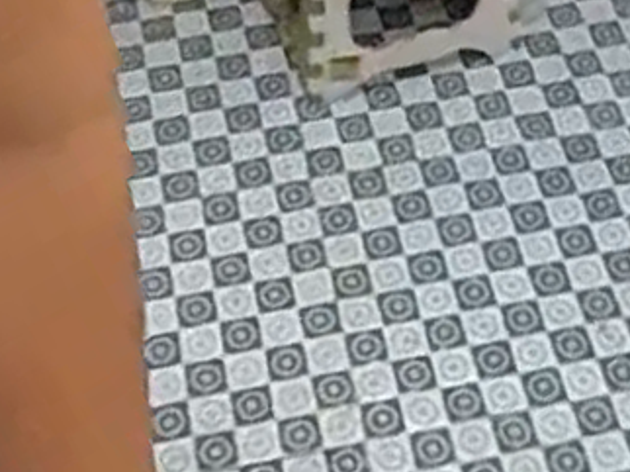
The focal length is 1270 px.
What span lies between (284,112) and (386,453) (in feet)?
1.33

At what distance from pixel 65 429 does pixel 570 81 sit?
1066 mm

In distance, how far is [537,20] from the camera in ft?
4.66

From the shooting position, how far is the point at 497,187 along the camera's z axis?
4.278ft

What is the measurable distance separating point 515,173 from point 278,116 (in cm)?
25.8

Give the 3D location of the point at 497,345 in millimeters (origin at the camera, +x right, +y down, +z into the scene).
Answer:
(172, 103, 1186)

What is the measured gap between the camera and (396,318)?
3.963ft

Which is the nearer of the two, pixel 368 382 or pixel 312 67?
pixel 368 382

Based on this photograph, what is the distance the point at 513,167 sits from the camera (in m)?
1.32

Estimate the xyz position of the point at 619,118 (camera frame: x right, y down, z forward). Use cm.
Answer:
(32.5, -12.5, 133.8)

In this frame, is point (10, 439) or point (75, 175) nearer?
point (75, 175)

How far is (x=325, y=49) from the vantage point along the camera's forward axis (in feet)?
4.38

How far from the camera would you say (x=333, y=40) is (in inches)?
52.36

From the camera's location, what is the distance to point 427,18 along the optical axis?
4.585 feet

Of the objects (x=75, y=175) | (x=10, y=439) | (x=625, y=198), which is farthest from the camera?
(x=625, y=198)

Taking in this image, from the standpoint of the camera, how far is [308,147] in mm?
1324

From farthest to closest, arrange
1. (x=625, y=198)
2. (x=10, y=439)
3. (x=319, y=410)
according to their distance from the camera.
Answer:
(x=625, y=198), (x=319, y=410), (x=10, y=439)

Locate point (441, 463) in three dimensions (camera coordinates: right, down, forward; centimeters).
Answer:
(11.2, 20.0, 112.1)

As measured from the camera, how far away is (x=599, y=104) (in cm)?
135.5

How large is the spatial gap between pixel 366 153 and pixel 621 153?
266 mm

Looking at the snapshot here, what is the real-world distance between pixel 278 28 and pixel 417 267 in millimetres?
328

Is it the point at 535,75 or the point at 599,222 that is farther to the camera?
the point at 535,75

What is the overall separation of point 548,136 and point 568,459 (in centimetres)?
38.0
